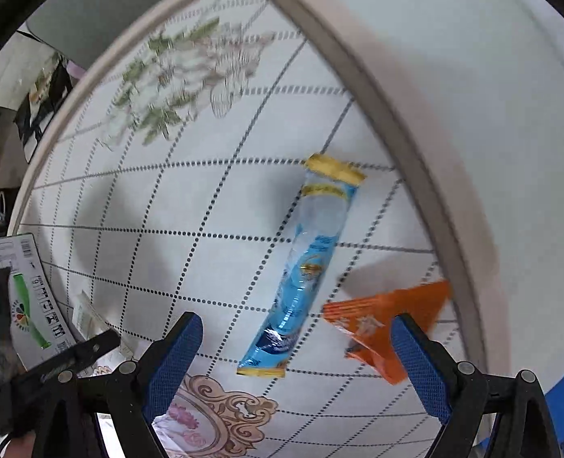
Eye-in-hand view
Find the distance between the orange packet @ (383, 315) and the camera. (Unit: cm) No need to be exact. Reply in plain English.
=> Roughly 13 centimetres from the viewpoint.
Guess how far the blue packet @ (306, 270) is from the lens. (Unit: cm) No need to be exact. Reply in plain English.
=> About 15 centimetres from the camera.
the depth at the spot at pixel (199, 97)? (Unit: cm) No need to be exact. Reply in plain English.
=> Maybe 18 centimetres.
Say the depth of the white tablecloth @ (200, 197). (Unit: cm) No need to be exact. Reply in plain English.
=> 18 centimetres.
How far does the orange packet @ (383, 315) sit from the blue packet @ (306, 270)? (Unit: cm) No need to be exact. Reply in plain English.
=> Just about 5 centimetres.
